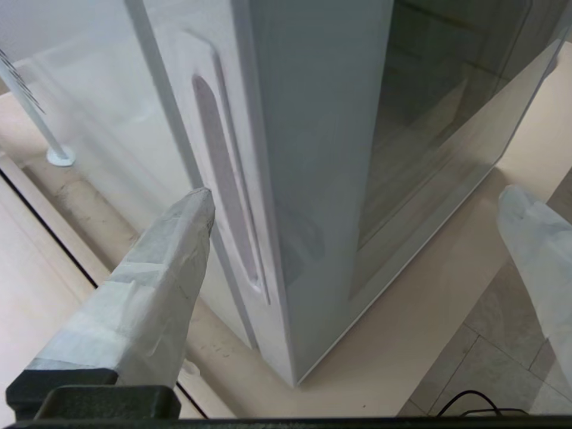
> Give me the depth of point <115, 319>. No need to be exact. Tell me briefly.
Point <115, 319> is at a depth of 96mm.
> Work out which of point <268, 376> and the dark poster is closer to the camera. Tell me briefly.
I can't spot any dark poster.
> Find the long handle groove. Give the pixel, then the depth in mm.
<222, 179>, 145mm
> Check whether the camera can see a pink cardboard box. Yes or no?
no
